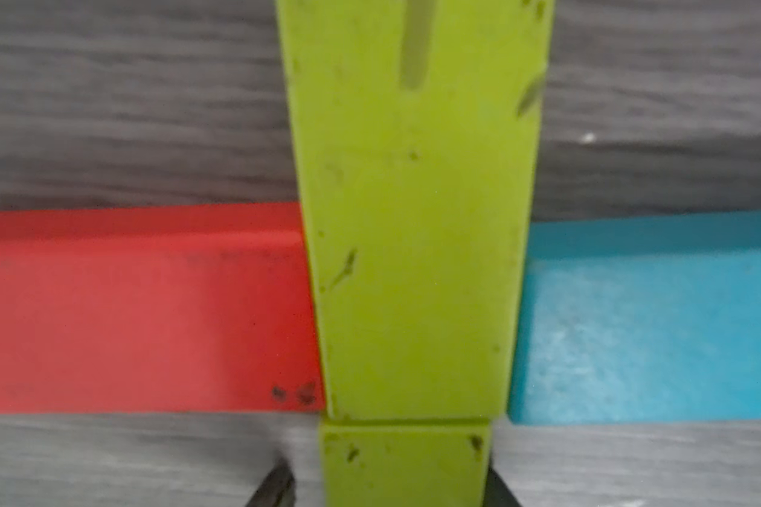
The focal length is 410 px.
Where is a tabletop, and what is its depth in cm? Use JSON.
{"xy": [35, 75], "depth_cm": 5.9}
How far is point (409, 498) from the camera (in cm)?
7.4
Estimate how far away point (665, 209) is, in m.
0.07
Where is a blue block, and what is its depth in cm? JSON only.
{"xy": [693, 319], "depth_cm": 5.9}
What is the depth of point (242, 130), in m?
0.06
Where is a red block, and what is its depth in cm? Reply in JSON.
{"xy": [109, 313], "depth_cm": 6.1}
